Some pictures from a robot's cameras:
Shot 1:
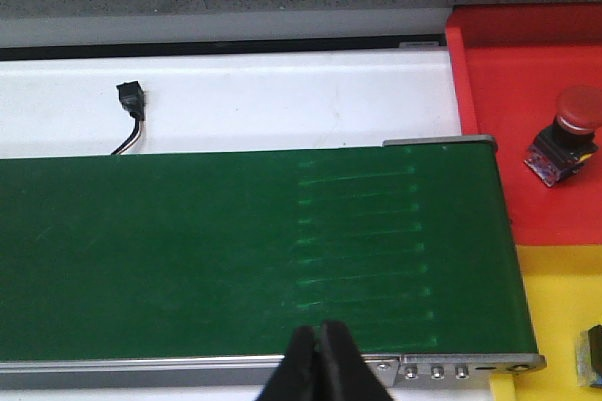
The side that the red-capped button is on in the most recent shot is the right.
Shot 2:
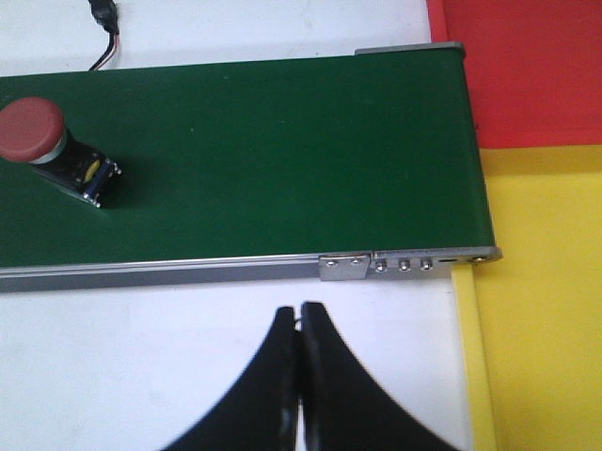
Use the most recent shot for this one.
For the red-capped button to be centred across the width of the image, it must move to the right.
